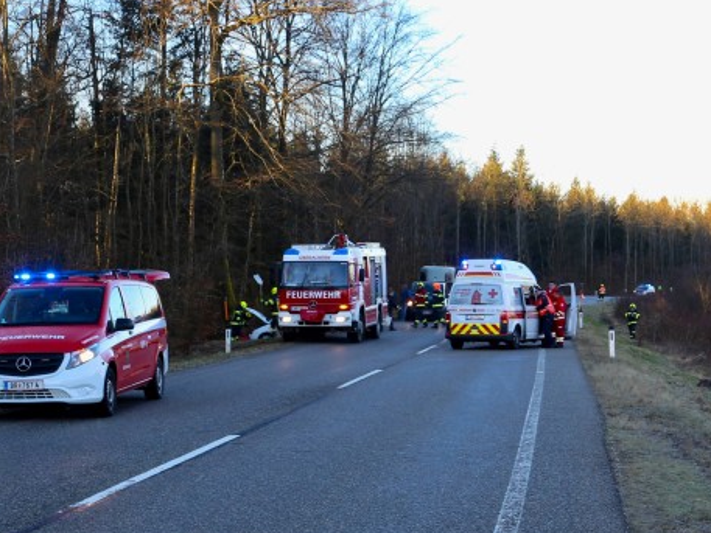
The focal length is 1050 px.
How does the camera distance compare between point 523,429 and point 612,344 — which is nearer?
point 523,429

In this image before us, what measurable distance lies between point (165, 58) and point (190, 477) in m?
27.5

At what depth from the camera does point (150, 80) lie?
116 ft

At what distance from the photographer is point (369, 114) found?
156 feet

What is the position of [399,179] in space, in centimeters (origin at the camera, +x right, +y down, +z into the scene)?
(215, -430, 5183)

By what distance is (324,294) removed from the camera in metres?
33.0

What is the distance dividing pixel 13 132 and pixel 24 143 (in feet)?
12.9

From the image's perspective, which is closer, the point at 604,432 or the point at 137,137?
the point at 604,432

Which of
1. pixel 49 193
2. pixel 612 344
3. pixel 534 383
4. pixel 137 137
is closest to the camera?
pixel 534 383

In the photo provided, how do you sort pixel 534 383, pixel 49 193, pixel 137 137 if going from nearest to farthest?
pixel 534 383 < pixel 49 193 < pixel 137 137

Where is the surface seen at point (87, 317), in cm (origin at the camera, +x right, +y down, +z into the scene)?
(-366, 70, 1426)

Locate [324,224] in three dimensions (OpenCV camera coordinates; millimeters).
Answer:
(-1476, -1989, 49600)

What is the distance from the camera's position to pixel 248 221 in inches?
1835

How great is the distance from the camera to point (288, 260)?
33.5 m

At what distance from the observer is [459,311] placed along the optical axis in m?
30.7

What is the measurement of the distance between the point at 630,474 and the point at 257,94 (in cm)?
2579

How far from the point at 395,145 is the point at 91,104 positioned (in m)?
14.6

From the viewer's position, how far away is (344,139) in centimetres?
3325

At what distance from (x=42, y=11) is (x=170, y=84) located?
455 cm

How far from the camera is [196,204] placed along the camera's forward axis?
43.5 metres

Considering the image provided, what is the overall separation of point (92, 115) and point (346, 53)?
39.2ft

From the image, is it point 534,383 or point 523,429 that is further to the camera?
point 534,383

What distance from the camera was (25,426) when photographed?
42.1ft
